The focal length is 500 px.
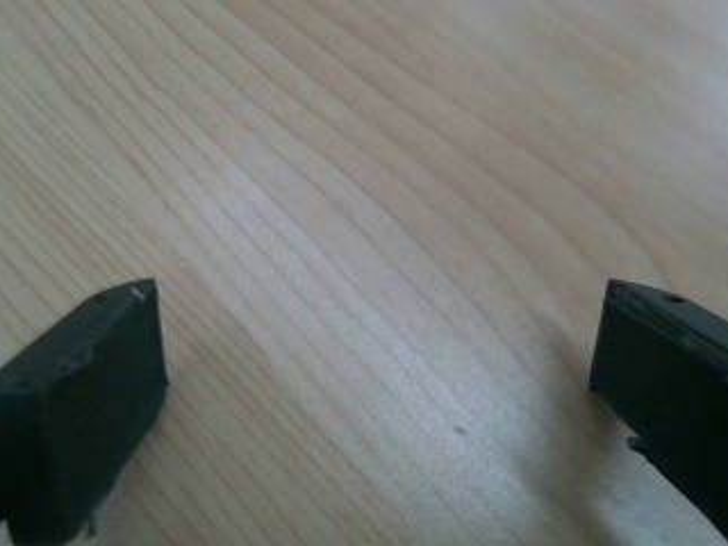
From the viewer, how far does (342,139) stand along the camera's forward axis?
13.0 cm

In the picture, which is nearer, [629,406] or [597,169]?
[629,406]

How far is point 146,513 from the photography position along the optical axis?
8.8 centimetres

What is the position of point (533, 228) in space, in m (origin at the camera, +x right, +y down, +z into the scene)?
(0.040, -0.011, 0.121)

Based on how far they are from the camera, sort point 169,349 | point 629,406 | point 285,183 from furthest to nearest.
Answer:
point 285,183
point 169,349
point 629,406

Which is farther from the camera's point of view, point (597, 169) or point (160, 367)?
point (597, 169)

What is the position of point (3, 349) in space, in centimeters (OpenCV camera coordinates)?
(-7.7, 1.6, 10.0)

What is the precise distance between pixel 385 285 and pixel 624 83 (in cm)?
9.6

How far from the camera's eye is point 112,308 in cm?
7.4

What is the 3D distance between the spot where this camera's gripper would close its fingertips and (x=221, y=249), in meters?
0.037

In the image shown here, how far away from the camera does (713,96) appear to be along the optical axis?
14.4 cm

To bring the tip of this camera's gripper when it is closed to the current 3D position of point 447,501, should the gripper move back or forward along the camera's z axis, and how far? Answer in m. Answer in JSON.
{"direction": "back", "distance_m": 0.020}

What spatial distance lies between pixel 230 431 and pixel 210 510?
14 mm

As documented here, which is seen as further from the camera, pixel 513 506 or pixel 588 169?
pixel 588 169

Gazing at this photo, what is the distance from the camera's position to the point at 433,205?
12.2cm

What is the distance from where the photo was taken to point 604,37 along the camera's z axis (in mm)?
153

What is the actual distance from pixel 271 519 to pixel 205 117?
0.330 ft

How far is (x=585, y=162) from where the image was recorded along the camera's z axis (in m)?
0.131

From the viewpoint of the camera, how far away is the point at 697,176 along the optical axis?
0.429ft

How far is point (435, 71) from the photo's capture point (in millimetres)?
143

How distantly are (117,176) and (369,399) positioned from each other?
0.084 m

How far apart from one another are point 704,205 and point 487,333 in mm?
67

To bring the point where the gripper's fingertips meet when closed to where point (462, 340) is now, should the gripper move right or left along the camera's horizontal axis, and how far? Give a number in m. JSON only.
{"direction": "right", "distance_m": 0.019}

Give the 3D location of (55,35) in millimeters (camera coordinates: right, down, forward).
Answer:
(-94, -73, 144)

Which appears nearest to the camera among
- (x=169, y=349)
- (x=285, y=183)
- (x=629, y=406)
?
(x=629, y=406)

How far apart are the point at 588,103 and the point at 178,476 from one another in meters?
0.138

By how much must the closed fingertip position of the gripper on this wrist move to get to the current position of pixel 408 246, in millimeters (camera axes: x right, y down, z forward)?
(8, -13, 4)
